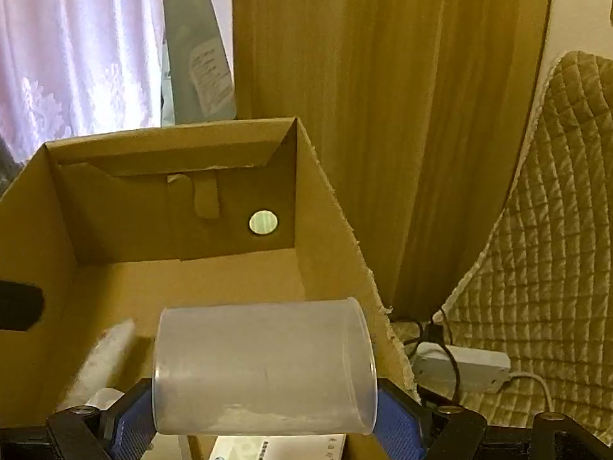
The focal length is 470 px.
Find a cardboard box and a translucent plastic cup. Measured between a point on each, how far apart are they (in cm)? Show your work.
Cardboard box: pixel (132, 224), depth ~ 39.5 cm
Translucent plastic cup: pixel (271, 368), depth ~ 13.3 cm
Gap in the image plane ~ 13.7 cm
Depth gap = 39.5 - 13.3 = 26.2 cm
Distance = sqrt(gap in the image plane**2 + depth gap**2) = sqrt(13.7**2 + 26.2**2) = 29.6 cm
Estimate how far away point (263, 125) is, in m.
0.351
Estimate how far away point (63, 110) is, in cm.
136.3
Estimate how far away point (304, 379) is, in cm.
13.1
